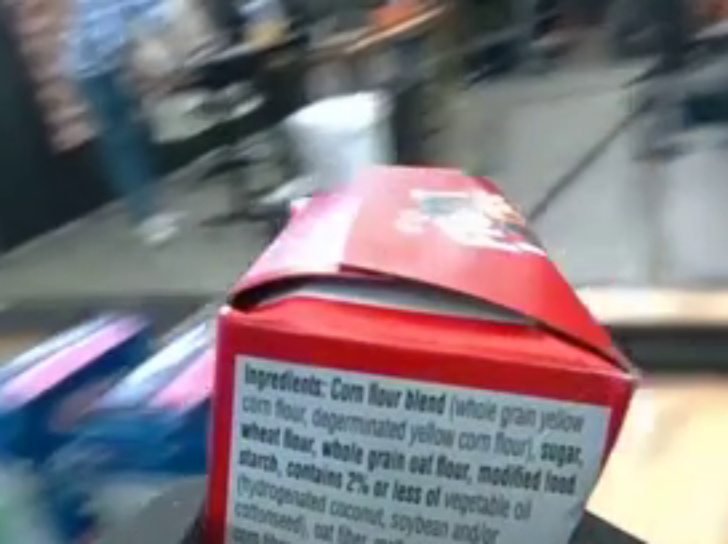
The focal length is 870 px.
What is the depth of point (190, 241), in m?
4.97
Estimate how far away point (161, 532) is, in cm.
8.8
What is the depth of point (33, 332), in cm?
410.4
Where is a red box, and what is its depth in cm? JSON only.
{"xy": [425, 382], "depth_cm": 8.3}
